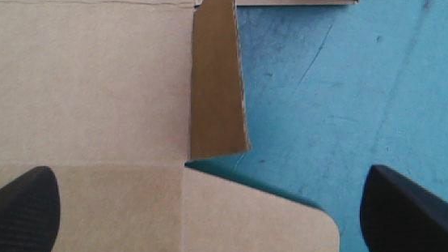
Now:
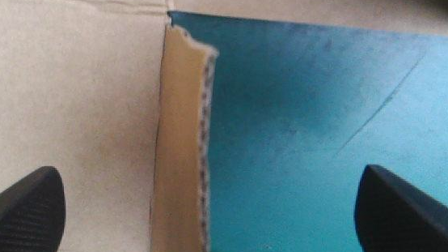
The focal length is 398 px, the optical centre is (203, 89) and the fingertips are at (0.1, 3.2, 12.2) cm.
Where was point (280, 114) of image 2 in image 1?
[261, 64]
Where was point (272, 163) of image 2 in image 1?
[261, 97]
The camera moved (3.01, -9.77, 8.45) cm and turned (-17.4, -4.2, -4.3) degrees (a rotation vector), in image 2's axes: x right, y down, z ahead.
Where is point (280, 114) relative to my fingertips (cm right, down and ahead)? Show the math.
Match in image 1: (261, 64)
Lens distortion: small
Corrected for the turn = (261, 64) rotated by (17.4, 4.2, 4.3) degrees = (303, -59)
Disparity in y = -59 − 114 = -173 px
Pixels from centre = -59 − 89 = -148 px
Depth = (focal length × move down − pixels from centre × move ahead) ÷ disparity = (398 × (-9.77) − (-148) × 8.45) ÷ (-173) = (-3888.46 − (-1250.6)) ÷ (-173) = -2637.86 ÷ (-173) = 15.2 cm
Right of the camera = (x − centre x) × depth ÷ focal length = (280 − 203) × 15.2 ÷ 398 = 2.9 cm
Down from the camera = (y − centre y) × depth ÷ focal length = (114 − 89) × 15.2 ÷ 398 = 1.0 cm
Offset = (right, down, depth) − fingertips = (2.9, 1.0, 15.2) − (0.1, 3.2, 12.2) = (2.8, -2.2, 3.0) cm
Between the fingers? no
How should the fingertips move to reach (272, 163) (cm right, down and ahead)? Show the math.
Match in image 1: (261, 97)
Lens distortion: small
Corrected for the turn = (261, 97) rotated by (17.4, 4.2, 4.3) degrees = (298, -22)
Disparity in y = -22 − 163 = -185 px
Pixels from centre = -22 − 89 = -111 px
Depth = (focal length × move down − pixels from centre × move ahead) ÷ disparity = (398 × (-9.77) − (-111) × 8.45) ÷ (-185) = (-3888.46 − (-937.95)) ÷ (-185) = -2950.51 ÷ (-185) = 15.9 cm
Right of the camera = (x − centre x) × depth ÷ focal length = (272 − 203) × 15.9 ÷ 398 = 2.8 cm
Down from the camera = (y − centre y) × depth ÷ focal length = (163 − 89) × 15.9 ÷ 398 = 3.0 cm
Offset = (right, down, depth) − fingertips = (2.8, 3.0, 15.9) − (0.1, 3.2, 12.2) = (2.7, -0.2, 3.7) cm
Between the fingers? no
